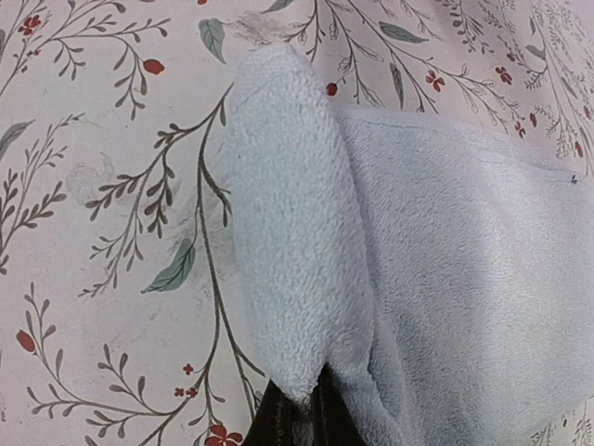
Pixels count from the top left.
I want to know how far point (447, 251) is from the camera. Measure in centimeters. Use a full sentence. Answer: The distance between the lens and point (447, 251) is 13.2cm.
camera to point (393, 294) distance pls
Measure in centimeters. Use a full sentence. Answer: Along the camera's viewing axis, point (393, 294) is 12.1cm out.
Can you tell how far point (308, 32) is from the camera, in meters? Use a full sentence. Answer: Measured from the camera, point (308, 32) is 0.146m away.
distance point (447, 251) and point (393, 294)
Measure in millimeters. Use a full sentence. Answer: The segment joining point (447, 251) and point (393, 294) has a length of 35mm.
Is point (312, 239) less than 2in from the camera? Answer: No.
